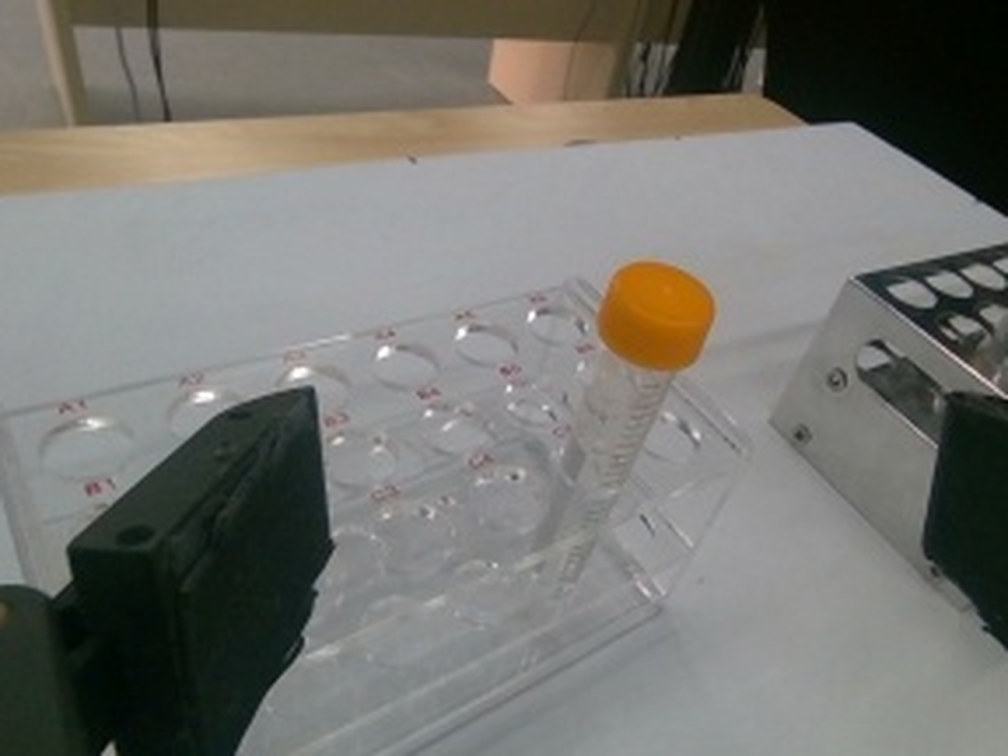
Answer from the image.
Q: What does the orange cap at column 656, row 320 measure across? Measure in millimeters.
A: 20 mm
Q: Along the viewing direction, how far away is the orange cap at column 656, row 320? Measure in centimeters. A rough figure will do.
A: 14 cm
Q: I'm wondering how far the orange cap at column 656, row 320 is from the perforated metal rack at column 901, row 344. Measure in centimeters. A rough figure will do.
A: 16 cm
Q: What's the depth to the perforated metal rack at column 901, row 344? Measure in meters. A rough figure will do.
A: 0.26 m
